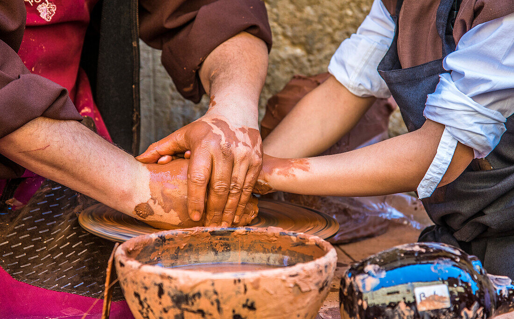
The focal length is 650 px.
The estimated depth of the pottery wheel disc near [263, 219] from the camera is 79.9 cm.
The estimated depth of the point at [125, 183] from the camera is 73.5 cm.
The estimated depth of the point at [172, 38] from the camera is 95.5 cm.
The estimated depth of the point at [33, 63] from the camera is 83.6 cm.
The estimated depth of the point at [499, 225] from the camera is 75.5 cm.
